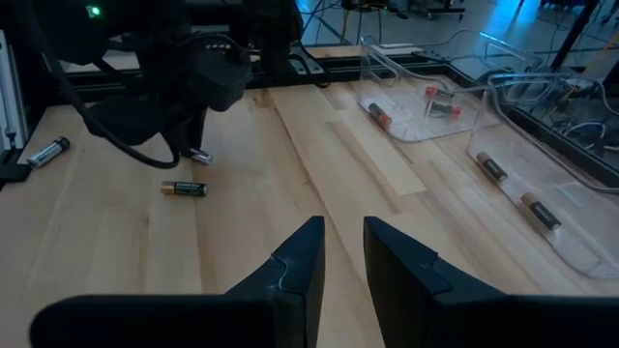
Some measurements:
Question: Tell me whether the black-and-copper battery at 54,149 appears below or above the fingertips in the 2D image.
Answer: above

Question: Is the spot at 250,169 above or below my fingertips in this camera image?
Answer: above

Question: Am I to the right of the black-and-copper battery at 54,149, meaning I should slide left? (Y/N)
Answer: Y

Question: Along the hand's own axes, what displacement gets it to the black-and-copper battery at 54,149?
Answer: left by 32.9cm; down by 4.9cm; forward by 27.4cm

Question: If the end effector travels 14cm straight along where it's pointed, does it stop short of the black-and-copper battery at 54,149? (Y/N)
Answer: Y

